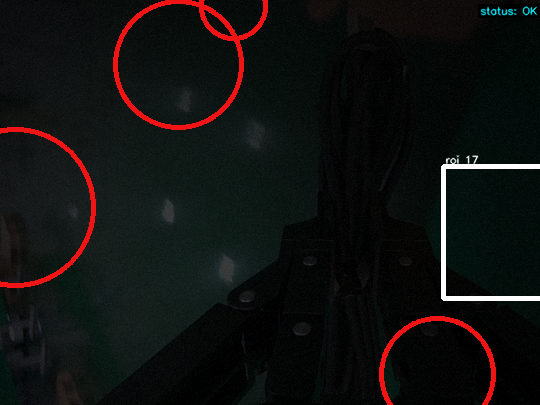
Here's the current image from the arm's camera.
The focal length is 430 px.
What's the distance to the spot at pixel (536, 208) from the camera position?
About 34.7 centimeters from the camera.

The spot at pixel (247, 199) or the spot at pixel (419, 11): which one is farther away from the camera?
The spot at pixel (247, 199) sits farther back.

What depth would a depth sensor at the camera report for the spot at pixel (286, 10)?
57.8 centimeters from the camera.

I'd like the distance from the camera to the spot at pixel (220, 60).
I'd say 71.7 centimeters.

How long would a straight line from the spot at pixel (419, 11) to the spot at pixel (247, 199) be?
That's roughly 39.3 centimeters.

